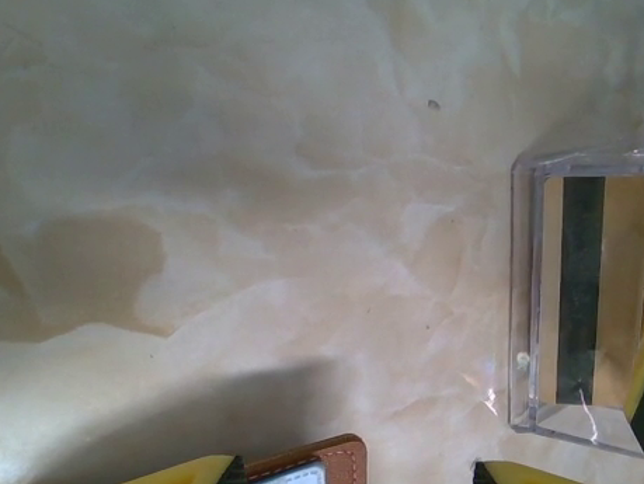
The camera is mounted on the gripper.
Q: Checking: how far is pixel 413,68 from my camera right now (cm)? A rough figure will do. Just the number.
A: 16
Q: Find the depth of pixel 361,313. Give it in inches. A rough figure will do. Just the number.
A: 6
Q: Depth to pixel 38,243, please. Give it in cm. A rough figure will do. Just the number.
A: 11
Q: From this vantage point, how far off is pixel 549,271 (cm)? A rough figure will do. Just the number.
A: 20
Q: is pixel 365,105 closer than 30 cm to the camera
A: yep
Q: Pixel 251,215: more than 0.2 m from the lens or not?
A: nope
